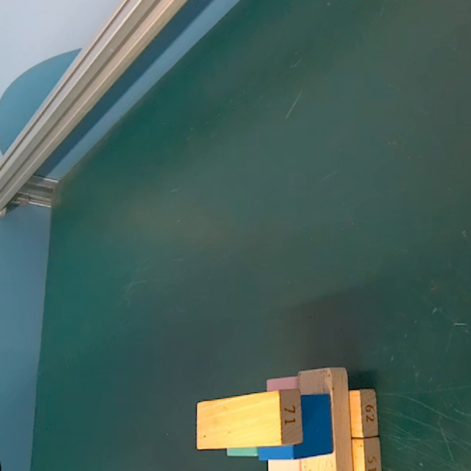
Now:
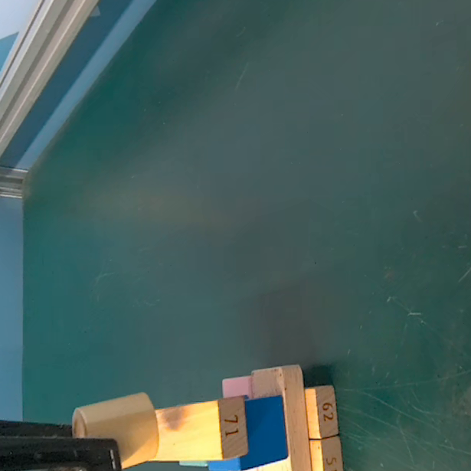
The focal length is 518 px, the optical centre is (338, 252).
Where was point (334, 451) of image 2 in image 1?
[374, 451]
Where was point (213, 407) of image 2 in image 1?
[271, 397]
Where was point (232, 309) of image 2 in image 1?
[273, 317]
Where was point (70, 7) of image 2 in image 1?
[134, 30]
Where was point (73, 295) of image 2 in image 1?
[101, 301]
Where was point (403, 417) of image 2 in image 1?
[445, 419]
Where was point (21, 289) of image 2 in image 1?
[43, 294]
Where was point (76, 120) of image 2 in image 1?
[117, 135]
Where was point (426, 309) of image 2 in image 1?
out of view
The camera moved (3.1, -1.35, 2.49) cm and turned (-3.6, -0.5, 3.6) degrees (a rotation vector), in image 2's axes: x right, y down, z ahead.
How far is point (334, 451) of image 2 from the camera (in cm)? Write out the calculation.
In image 1: (374, 451)
Lens distortion: small, but non-square pixels can throw off triangulation
Depth ≈ 27.4 cm
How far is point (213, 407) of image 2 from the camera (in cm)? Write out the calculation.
In image 1: (271, 397)
Lens distortion: small, but non-square pixels can throw off triangulation
Depth ≈ 23.5 cm
